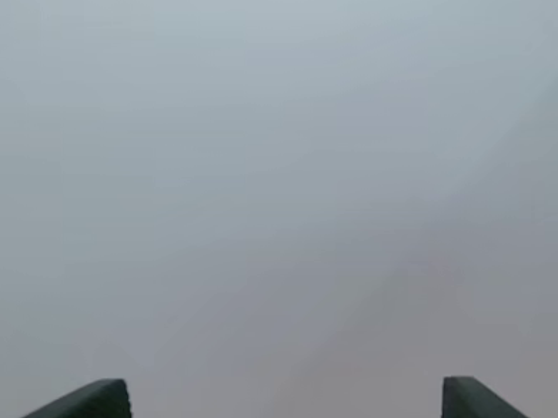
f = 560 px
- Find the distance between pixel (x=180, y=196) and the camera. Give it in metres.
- About 0.438 metres.
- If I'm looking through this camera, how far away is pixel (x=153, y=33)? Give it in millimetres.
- It's 420 millimetres away.
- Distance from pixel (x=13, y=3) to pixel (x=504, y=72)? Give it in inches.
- Somewhere around 15.0 inches.
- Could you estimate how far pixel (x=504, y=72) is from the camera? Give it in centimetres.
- 48.4 centimetres, roughly.
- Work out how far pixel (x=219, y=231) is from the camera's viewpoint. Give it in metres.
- 0.449 metres or so.
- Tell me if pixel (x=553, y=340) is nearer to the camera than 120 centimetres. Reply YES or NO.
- YES
